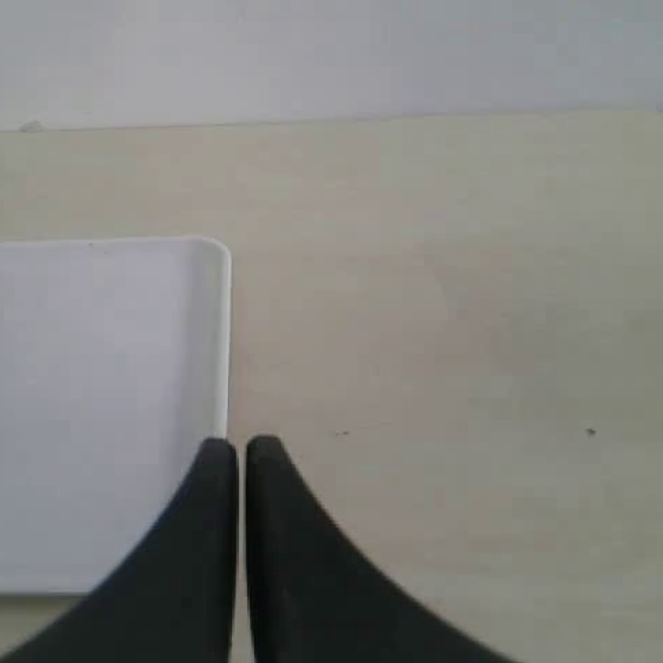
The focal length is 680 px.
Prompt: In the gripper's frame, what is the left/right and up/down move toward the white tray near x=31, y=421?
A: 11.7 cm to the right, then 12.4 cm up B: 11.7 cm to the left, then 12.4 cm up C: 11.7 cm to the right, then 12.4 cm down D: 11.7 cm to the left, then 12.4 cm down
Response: D

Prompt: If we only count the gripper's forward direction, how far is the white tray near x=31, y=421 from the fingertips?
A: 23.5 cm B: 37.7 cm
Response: A

